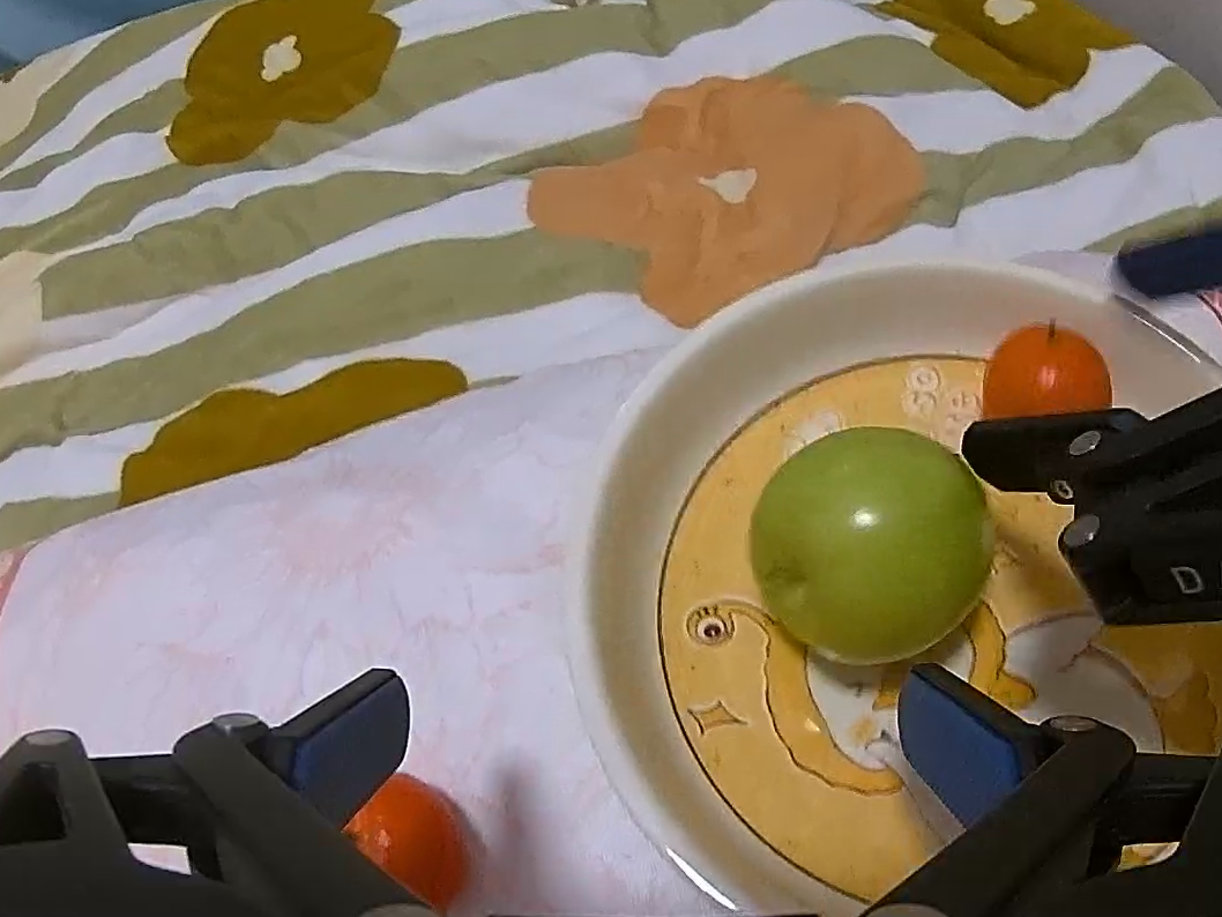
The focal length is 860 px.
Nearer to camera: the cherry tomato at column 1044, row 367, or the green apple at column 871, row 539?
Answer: The green apple.
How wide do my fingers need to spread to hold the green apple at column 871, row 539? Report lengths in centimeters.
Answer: Around 5.5 cm.
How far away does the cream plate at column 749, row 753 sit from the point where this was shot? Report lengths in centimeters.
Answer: Around 19.5 cm.
